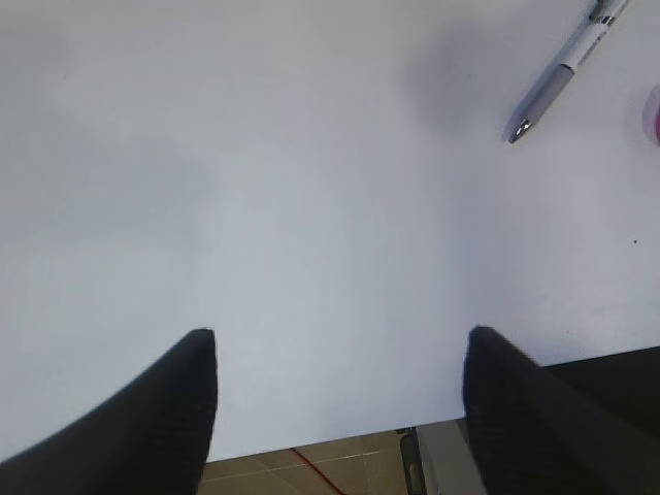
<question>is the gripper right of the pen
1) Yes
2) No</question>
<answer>2</answer>
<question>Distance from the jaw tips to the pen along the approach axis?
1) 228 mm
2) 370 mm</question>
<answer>1</answer>
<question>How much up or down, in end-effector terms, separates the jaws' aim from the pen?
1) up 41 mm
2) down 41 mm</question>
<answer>1</answer>
